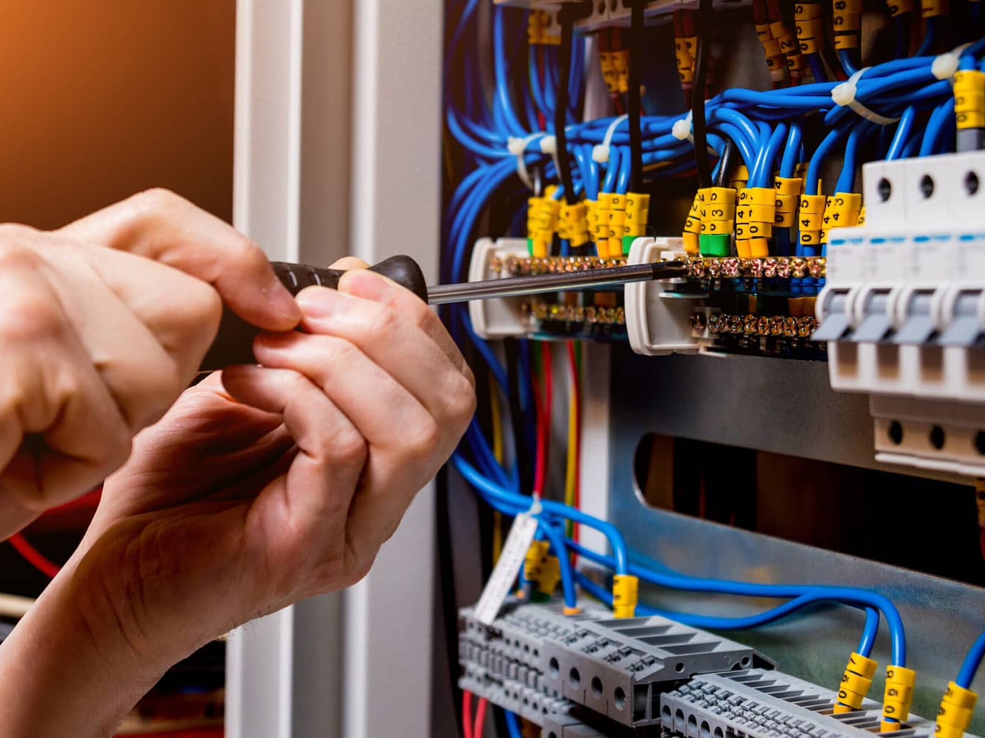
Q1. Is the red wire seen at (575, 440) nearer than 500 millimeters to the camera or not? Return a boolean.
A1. false

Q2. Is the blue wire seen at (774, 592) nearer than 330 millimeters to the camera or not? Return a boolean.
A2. false

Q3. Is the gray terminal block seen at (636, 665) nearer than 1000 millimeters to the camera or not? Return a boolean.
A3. true

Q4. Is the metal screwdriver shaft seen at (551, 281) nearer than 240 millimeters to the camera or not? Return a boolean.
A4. false

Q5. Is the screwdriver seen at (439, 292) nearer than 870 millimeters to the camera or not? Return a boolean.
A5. true

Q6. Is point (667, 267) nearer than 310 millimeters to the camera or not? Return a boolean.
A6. false

